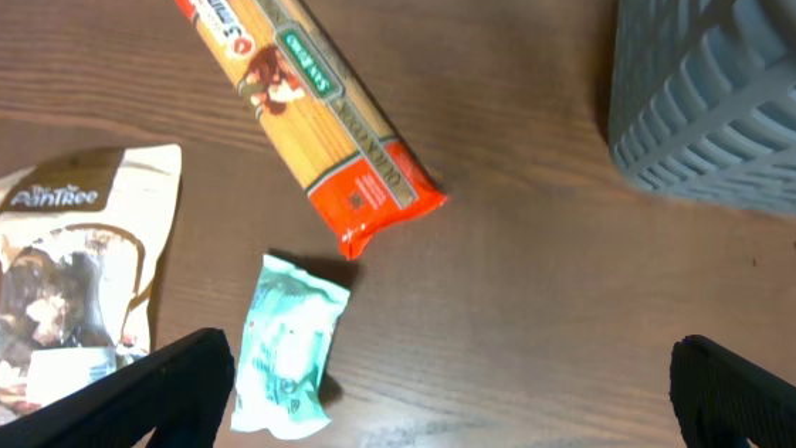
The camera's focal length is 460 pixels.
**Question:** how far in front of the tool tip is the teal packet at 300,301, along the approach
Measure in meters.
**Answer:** Around 0.187 meters

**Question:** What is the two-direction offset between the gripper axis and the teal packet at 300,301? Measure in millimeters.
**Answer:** 105 millimeters left, then 139 millimeters down

